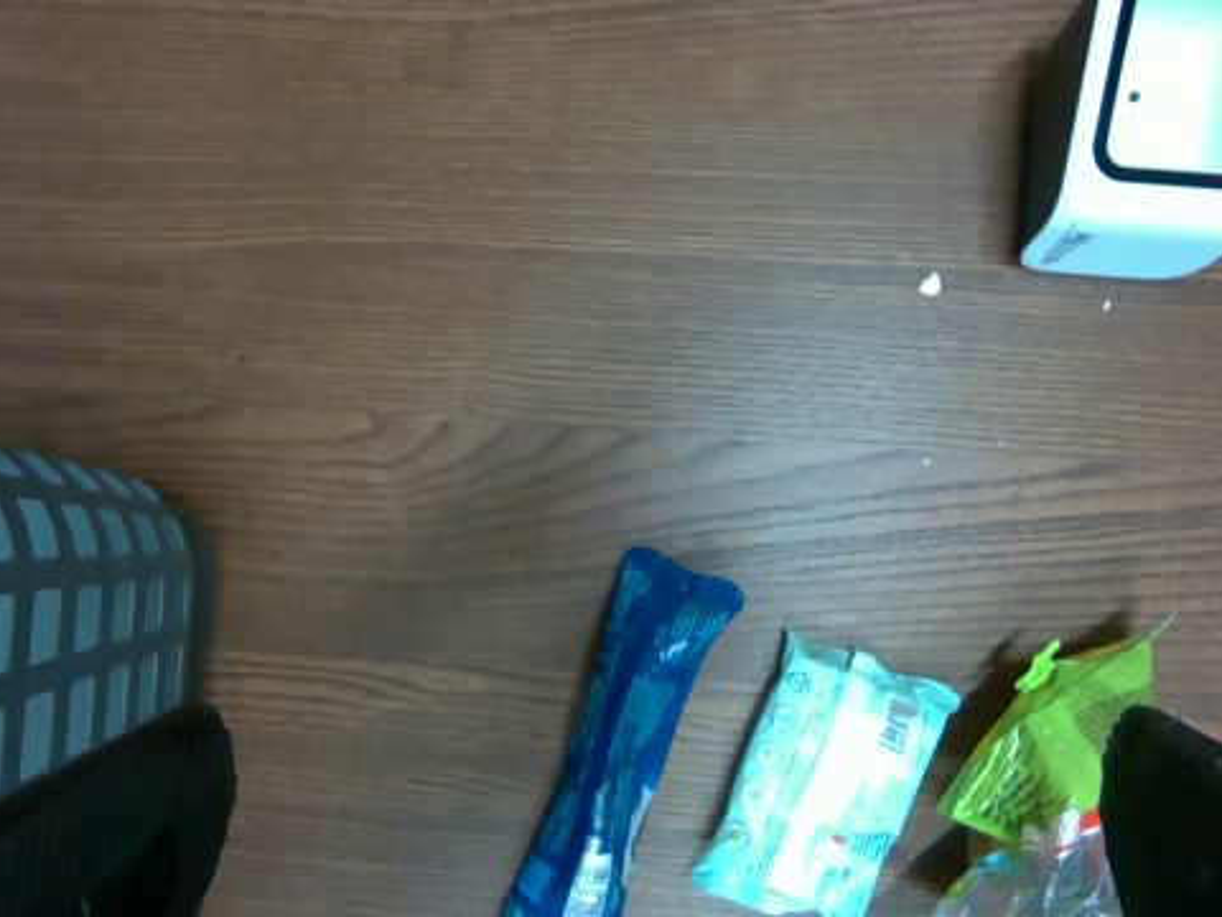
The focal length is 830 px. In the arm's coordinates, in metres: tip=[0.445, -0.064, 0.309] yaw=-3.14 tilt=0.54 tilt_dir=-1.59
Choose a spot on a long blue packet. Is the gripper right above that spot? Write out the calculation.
Long blue packet: at (678, 607)
Spot straight below the gripper: (644, 587)
Error right in the image: about 0.016 m
Error up in the image: about -0.008 m
Image right, in the arm's axes = (cos(yaw), sin(yaw)) = (cos(-3.14), sin(-3.14)) = (-1.000, -0.002)
Image up, in the arm's axes = (-sin(yaw), cos(yaw)) = (0.002, -1.000)
Move = error right * image right + error up * image up = 0.016 * (-1.000, -0.002) + (-0.008) * (0.002, -1.000) = (-0.016, 0.008) m
New position = tip + move = (0.445, -0.064) + (-0.016, 0.008) = (0.429, -0.056) m
Distance to move = sqrt((-0.016)^2 + 0.008^2) = 0.018 m
Lined up (within 0.02 m)? 0.018 < 0.02, so yes
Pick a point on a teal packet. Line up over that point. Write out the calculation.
Teal packet: at (851, 722)
Spot straight below the gripper: (644, 587)
Error right in the image: about 0.095 m
Error up in the image: about -0.059 m
Image right, in the arm's axes = (cos(yaw), sin(yaw)) = (cos(-3.14), sin(-3.14)) = (-1.000, -0.002)
Image up, in the arm's axes = (-sin(yaw), cos(yaw)) = (0.002, -1.000)
Move = error right * image right + error up * image up = 0.095 * (-1.000, -0.002) + (-0.059) * (0.002, -1.000) = (-0.095, 0.059) m
New position = tip + move = (0.445, -0.064) + (-0.095, 0.059) = (0.350, -0.005) m
Distance to move = sqrt((-0.095)^2 + 0.059^2) = 0.112 m
Lined up already (within 0.02 m)? 0.112 >= 0.02, so no
